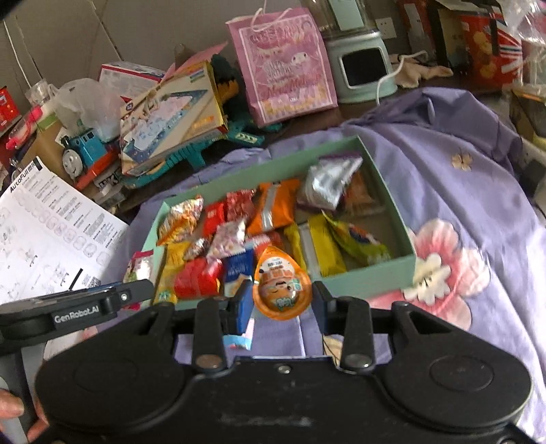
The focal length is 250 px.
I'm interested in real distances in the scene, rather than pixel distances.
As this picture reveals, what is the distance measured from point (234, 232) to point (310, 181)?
5.01 inches

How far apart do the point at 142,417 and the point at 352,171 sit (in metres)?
0.33

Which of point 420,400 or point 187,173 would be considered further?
point 187,173

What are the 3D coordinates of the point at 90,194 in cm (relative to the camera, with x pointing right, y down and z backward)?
(-69.0, -10.8, -70.8)

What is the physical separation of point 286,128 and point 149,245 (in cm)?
40.5

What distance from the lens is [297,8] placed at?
1.242 feet

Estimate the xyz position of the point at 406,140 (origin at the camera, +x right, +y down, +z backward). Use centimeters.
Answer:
(22.0, -14.9, -39.3)

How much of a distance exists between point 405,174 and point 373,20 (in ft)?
1.39

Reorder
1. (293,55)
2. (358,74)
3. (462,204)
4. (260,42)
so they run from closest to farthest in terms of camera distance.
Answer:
(462,204) → (260,42) → (293,55) → (358,74)

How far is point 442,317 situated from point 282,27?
55.2 centimetres

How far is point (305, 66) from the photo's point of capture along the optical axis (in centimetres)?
49.0

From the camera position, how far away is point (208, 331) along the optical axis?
69mm

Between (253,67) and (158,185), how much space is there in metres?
0.42

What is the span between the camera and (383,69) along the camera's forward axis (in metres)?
0.50

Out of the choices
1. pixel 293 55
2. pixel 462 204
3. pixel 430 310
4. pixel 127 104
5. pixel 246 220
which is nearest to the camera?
pixel 430 310

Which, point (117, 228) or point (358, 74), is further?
point (117, 228)

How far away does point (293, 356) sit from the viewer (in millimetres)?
233

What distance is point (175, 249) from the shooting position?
0.40 meters

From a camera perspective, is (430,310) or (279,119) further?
(279,119)

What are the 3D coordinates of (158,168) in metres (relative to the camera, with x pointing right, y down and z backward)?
(-0.327, -0.146, -0.596)

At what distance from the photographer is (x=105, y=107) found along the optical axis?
592mm

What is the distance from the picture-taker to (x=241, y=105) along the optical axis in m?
0.64

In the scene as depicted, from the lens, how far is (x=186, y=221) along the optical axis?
15.32 inches
